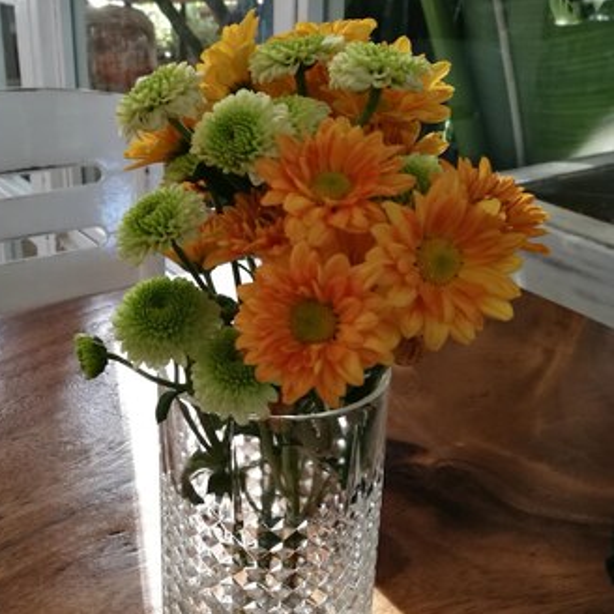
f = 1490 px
Is the clear glass vase near (270, 562) nearer the camera than the flower bouquet, or is it the reverse? I'd say the flower bouquet.
the orange chrysanthemum near (444, 264), width
Report lengths in mm. It's about 61mm across.
